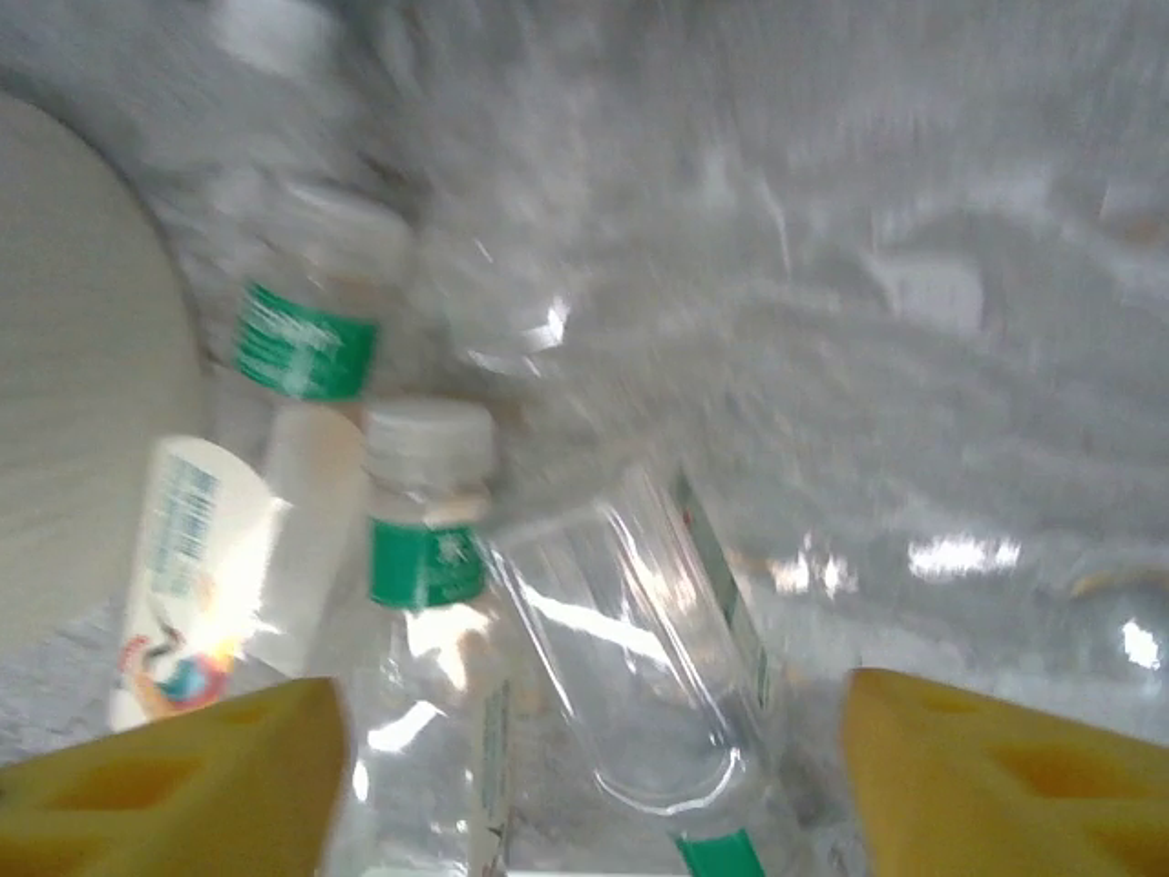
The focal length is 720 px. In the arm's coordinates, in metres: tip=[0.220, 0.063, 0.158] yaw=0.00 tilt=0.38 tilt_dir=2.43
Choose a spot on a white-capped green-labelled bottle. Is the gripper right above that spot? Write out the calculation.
White-capped green-labelled bottle: pixel (422, 549)
Spot straight below the gripper: (722, 462)
Gap right in the picture ≈ -0.083 m
Gap up in the picture ≈ -0.019 m
Picture right, in the arm's axes = (cos(yaw), sin(yaw)) = (cos(0.00), sin(0.00)) = (1.000, 0.000)
Picture up, in the arm's axes = (-sin(yaw), cos(yaw)) = (0.000, 1.000)
Move = gap right × picture right + gap up × picture up = -0.083 × (1.000, 0.000) + (-0.019) × (0.000, 1.000) = (-0.083, -0.019) m
Goal = tip + move = (0.220, 0.063) + (-0.083, -0.019) = (0.137, 0.044) m
Distance to move = √((-0.083)² + (-0.019)²) = 0.085 m
Lined up (within 0.02 m)? 0.085 ≥ 0.02, so no
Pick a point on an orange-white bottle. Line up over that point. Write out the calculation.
Orange-white bottle: pixel (183, 583)
Spot straight below the gripper: (722, 462)
Gap right in the picture ≈ -0.157 m
Gap up in the picture ≈ -0.031 m
Picture right, in the arm's axes = (cos(yaw), sin(yaw)) = (cos(0.00), sin(0.00)) = (1.000, 0.000)
Picture up, in the arm's axes = (-sin(yaw), cos(yaw)) = (0.000, 1.000)
Move = gap right × picture right + gap up × picture up = -0.157 × (1.000, 0.000) + (-0.031) × (0.000, 1.000) = (-0.157, -0.031) m
Goal = tip + move = (0.220, 0.063) + (-0.157, -0.031) = (0.063, 0.032) m
Distance to move = √((-0.157)² + (-0.031)²) = 0.160 m
Already lined up (within 0.02 m)? 0.160 ≥ 0.02, so no
